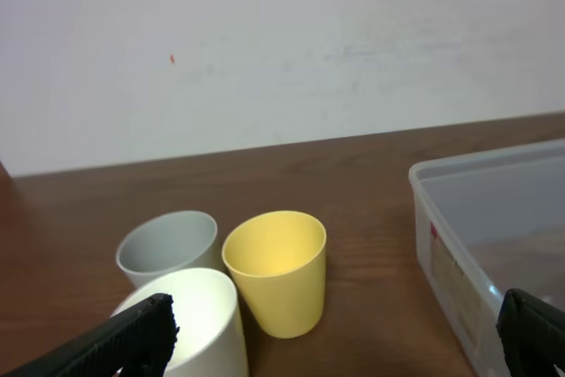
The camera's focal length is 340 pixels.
find the forward offset of the container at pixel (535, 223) from the fingertips along the gripper's pointing direction
(Unit: cm) A rough figure will do. Number only.
24
Please report the left/right offset of the container from the gripper. (Unit: cm) A rough figure will do.
right 22
